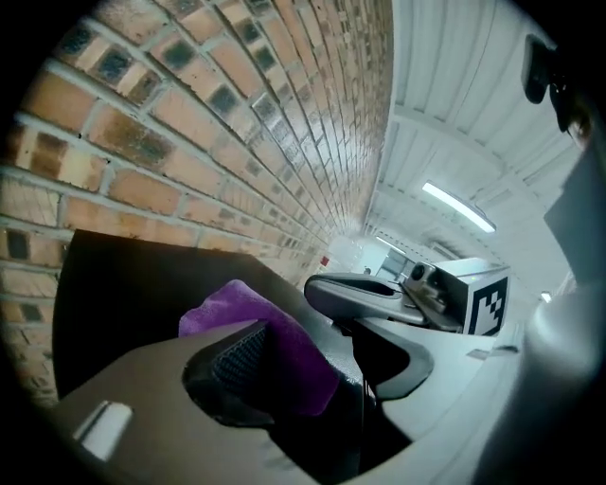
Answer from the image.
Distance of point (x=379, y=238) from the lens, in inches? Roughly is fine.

About 146 in.

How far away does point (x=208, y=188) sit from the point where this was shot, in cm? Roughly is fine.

23 cm or so.

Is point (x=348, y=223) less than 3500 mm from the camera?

yes

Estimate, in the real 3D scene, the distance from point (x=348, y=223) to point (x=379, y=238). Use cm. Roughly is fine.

Somewhere around 252 cm.

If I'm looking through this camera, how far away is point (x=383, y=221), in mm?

Estimated at 3644 mm.

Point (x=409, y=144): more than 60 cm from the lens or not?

yes

